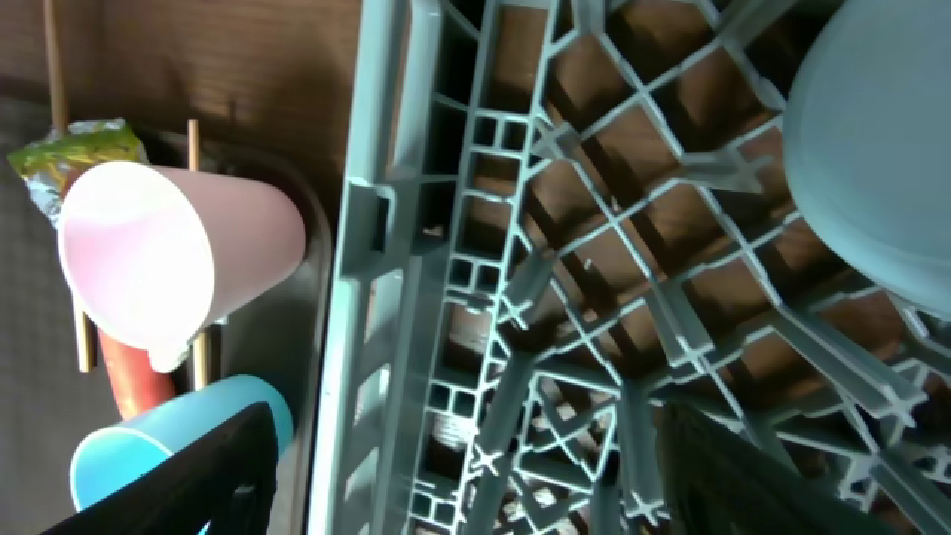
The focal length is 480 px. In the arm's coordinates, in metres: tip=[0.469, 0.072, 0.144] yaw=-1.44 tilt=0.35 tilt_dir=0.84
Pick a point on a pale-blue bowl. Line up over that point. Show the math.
Pale-blue bowl: pixel (877, 149)
Going straight down, the gripper lands at: (543, 288)
Error right in the picture ≈ 0.096 m
Error up in the picture ≈ 0.060 m
Picture right, in the arm's axes = (cos(yaw), sin(yaw)) = (cos(-1.44), sin(-1.44)) = (0.130, -0.991)
Picture up, in the arm's axes = (-sin(yaw), cos(yaw)) = (0.991, 0.130)
Move = error right × picture right + error up × picture up = 0.096 × (0.130, -0.991) + 0.060 × (0.991, 0.130) = (0.072, -0.087) m
Target = tip + move = (0.469, 0.072) + (0.072, -0.087) = (0.541, -0.015) m
Distance to move = √(0.072² + (-0.087)²) = 0.113 m
Lined up before the move (within 0.02 m)? 0.113 ≥ 0.02, so no
